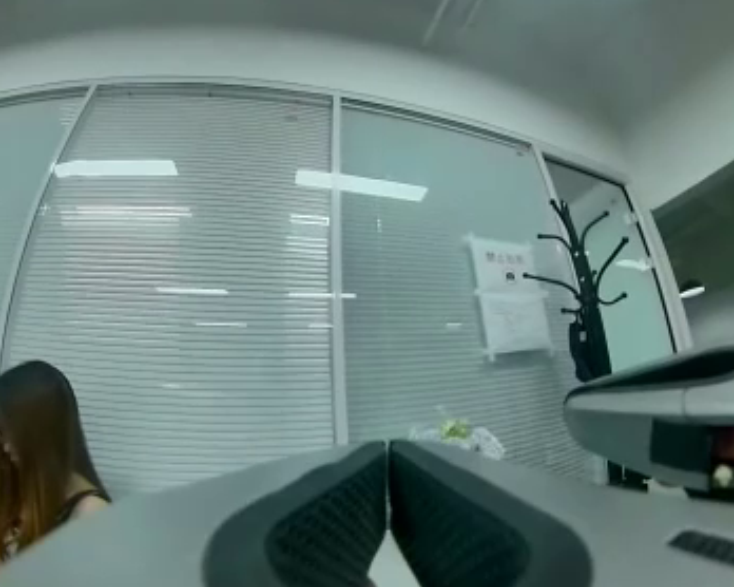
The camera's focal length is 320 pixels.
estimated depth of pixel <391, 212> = 109.6 cm
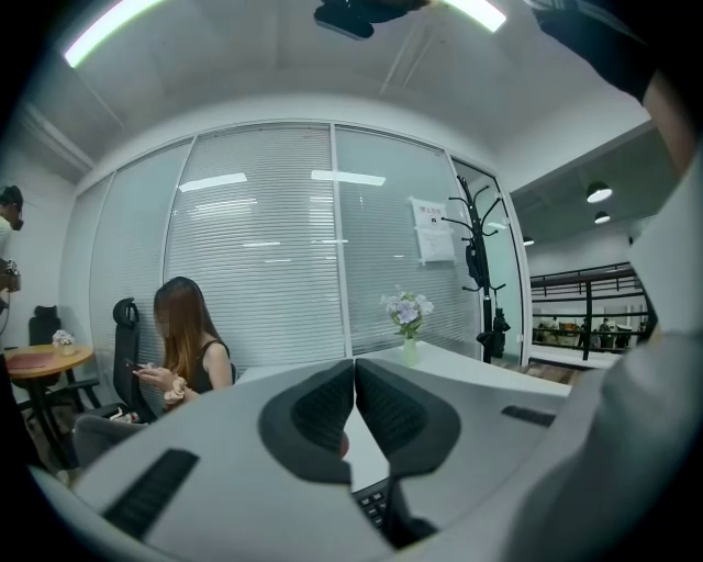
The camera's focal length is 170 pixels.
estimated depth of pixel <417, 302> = 60.3 cm
